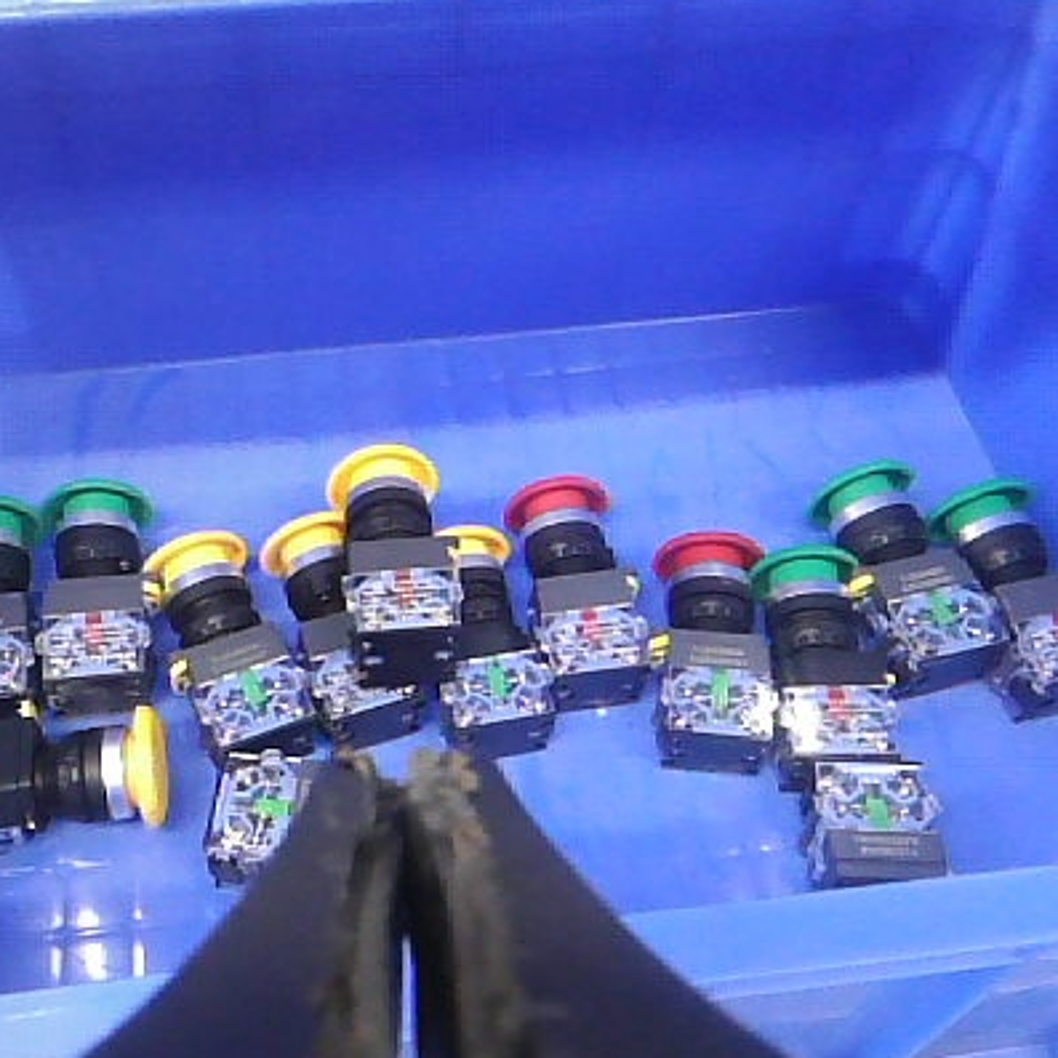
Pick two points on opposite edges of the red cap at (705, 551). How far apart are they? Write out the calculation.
Physical size ≈ 3.5 cm
Edge pixels: (652, 559), (758, 545)
Apparent size = √((758 − 652)² + (559 − 545)²) = 107 px
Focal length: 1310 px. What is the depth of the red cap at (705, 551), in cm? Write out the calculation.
Depth = focal length × physical size / apparent size = 1310 × 3.5 / 107 = 42.9 cm
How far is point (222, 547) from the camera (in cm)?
44.4
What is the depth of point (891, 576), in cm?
44.3
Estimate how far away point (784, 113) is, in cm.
46.7
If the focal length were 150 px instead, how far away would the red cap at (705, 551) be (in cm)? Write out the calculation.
Depth = focal length × physical size / apparent size = 150 × 3.5 / 107 = 4.9 cm
